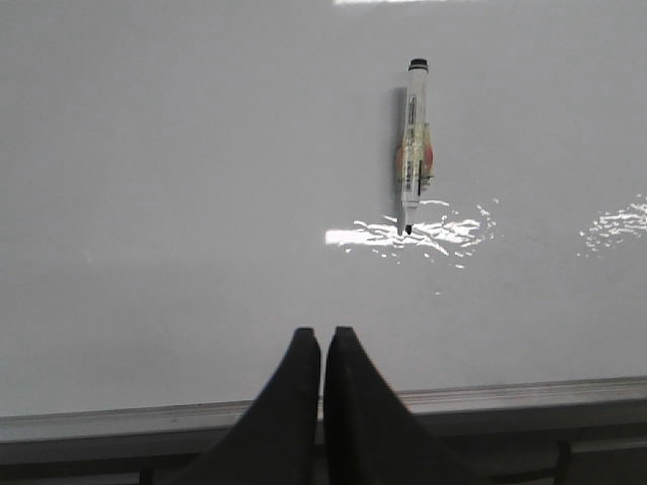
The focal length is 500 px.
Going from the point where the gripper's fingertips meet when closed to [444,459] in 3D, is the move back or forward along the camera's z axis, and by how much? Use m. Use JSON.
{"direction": "back", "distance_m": 0.048}

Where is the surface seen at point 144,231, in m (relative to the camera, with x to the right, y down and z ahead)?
(-0.138, 0.007, 0.385)

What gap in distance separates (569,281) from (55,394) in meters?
0.407

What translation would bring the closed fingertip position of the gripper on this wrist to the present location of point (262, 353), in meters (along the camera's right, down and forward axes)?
(-0.047, 0.068, 0.270)

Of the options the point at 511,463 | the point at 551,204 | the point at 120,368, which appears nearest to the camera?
the point at 120,368

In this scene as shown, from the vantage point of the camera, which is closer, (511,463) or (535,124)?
(535,124)

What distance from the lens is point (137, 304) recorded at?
381 mm

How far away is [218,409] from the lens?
0.380m

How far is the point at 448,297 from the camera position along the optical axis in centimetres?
39.8

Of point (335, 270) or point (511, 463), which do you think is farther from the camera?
point (511, 463)

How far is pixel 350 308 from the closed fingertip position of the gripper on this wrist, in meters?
0.279

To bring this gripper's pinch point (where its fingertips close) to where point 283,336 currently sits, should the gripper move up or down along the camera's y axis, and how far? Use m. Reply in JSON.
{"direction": "down", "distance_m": 0.056}

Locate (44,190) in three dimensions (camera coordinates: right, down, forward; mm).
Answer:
(-212, -24, 382)

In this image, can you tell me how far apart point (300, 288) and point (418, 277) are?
0.094 m

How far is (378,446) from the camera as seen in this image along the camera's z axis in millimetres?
70

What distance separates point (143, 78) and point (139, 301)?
17.4 centimetres

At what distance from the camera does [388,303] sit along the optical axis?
1.295ft

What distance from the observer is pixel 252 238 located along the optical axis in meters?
0.390

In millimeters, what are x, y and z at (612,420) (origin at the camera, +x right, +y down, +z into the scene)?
(247, 170, 431)

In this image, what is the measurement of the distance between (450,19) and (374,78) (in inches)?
3.16

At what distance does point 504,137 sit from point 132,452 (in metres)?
0.393

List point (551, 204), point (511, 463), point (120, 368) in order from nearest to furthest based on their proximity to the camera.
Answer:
1. point (120, 368)
2. point (551, 204)
3. point (511, 463)

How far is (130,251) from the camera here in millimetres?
383

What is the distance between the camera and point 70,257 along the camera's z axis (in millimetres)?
380

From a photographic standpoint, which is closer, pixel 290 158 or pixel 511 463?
pixel 290 158

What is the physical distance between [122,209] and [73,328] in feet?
0.314

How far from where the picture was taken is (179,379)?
0.380m
